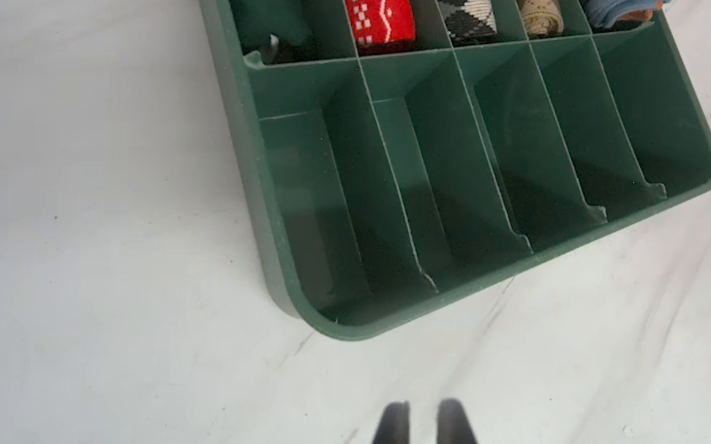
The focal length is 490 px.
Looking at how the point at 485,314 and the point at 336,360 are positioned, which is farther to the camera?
the point at 485,314

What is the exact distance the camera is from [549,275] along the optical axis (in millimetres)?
343

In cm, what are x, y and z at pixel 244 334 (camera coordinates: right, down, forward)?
(-5.4, 5.1, 27.1)

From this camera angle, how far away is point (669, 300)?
1.247 ft

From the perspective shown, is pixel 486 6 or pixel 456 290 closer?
pixel 456 290

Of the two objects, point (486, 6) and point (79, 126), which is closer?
point (79, 126)

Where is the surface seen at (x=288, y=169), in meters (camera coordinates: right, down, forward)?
(-0.036, -0.030, 0.289)

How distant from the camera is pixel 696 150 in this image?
0.305 meters

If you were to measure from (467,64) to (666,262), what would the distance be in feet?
0.813

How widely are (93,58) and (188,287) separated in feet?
0.395

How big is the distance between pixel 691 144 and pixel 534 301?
0.489 feet

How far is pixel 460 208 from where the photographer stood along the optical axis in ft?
0.956

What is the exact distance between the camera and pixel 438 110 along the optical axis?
0.288 m

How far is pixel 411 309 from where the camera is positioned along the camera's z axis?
8.26 inches

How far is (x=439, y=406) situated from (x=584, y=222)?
0.131 meters

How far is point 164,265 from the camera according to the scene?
0.865 feet

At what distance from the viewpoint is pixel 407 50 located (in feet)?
0.930
